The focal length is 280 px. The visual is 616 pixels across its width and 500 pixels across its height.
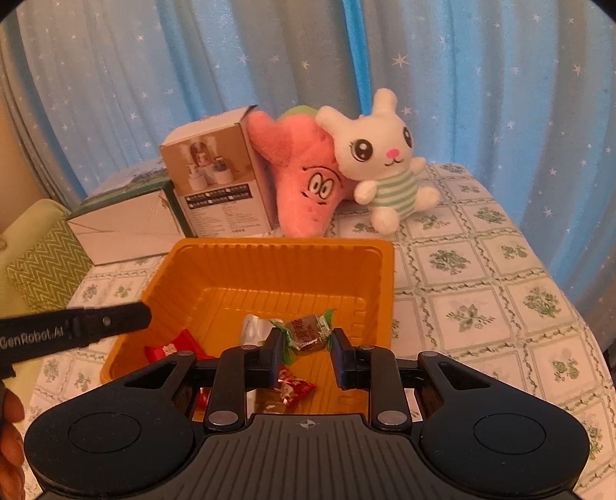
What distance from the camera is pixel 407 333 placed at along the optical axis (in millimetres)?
281

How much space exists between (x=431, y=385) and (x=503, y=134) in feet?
2.145

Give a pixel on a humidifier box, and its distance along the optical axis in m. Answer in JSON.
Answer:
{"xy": [220, 181], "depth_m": 0.398}

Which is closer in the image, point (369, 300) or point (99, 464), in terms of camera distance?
point (99, 464)

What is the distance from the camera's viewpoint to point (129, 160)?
0.801 m

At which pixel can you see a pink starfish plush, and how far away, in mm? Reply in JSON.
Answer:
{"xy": [304, 181], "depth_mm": 397}

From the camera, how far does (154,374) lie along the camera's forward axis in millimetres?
73

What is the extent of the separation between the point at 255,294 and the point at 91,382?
0.279 meters

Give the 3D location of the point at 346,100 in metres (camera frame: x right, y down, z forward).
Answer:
(0.074, -0.317, 0.483)

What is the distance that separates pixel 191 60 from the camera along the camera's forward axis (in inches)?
22.03

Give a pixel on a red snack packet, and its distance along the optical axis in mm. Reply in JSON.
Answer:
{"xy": [295, 387], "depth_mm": 243}

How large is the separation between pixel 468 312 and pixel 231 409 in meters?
0.293

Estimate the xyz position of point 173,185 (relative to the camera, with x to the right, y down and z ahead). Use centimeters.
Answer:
(-20.9, -12.6, 40.1)

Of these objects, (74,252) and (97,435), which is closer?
(97,435)

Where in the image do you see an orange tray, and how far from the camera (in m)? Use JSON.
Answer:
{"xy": [270, 269], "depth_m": 0.334}

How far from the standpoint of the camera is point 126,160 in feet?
2.645

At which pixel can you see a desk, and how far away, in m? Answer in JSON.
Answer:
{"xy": [481, 292], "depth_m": 0.292}

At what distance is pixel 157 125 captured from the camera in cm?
66.9

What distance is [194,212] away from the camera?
0.437 meters

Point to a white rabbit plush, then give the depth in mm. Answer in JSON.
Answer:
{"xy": [385, 162], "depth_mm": 344}

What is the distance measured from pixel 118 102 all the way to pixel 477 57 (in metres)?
0.947

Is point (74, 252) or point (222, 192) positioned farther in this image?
point (74, 252)

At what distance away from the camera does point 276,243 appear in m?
0.312
